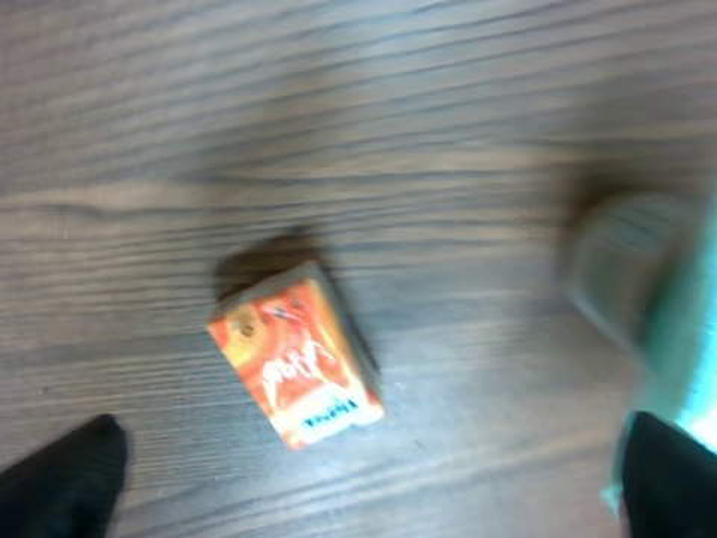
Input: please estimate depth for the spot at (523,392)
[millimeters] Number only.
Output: 254
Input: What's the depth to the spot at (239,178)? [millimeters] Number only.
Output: 205
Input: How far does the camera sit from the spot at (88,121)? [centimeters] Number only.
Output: 19.3
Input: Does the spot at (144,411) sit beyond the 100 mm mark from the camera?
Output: Yes
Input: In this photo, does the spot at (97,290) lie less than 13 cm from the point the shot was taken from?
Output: No
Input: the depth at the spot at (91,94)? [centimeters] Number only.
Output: 19.0
